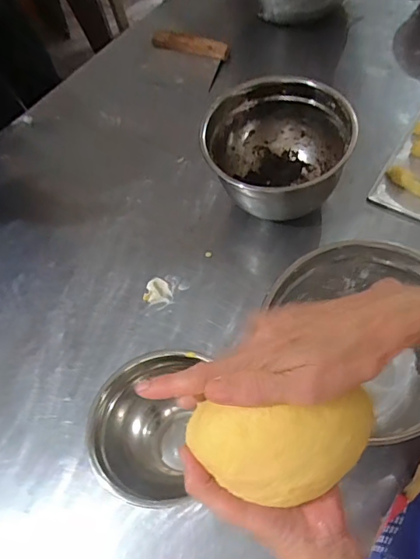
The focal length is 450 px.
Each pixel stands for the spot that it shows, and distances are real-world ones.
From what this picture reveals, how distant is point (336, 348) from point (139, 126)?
761mm

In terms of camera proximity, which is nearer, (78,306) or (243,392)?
(243,392)

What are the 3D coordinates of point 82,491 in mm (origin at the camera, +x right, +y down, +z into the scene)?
(-157, 270, 552)

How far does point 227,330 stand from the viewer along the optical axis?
628 millimetres

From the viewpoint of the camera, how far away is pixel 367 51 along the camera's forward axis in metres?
0.878

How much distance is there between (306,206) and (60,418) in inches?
17.64

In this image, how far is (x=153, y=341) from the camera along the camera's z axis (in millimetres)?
643

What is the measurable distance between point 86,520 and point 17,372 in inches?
8.95

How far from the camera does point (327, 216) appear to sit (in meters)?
0.723

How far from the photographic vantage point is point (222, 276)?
66.8cm

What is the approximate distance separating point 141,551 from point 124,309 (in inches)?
13.02

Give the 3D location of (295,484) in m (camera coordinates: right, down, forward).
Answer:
(0.052, 0.128, 0.254)

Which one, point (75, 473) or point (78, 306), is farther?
point (78, 306)

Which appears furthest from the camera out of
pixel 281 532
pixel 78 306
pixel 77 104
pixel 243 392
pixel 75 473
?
pixel 77 104

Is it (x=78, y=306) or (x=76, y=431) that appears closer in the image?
(x=76, y=431)

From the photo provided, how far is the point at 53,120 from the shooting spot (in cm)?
90.8

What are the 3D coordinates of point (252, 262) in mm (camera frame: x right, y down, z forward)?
(69, -18, 689)

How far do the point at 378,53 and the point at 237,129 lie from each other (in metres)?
0.356

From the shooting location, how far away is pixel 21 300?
72.0 cm

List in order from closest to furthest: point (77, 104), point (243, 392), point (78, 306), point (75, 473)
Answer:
point (243, 392), point (75, 473), point (78, 306), point (77, 104)

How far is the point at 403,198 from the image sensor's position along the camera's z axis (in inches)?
27.14

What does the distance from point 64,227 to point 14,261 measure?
9.1 centimetres

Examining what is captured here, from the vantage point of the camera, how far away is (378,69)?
85.3 centimetres
